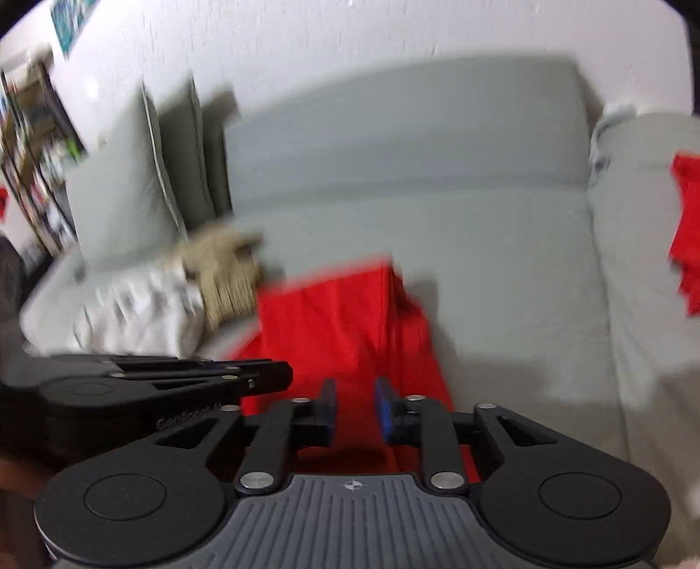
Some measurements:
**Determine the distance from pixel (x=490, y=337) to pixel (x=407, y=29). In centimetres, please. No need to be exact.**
About 66cm, straight-line.

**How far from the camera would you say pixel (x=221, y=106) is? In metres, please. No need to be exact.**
It's 0.79m away.

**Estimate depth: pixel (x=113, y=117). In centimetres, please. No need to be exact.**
Pixel (x=113, y=117) sits about 94cm away.

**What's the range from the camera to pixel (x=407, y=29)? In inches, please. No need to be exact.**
Approximately 20in.

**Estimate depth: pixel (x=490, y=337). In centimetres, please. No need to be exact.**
Its depth is about 27cm.

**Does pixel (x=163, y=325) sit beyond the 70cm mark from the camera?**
no

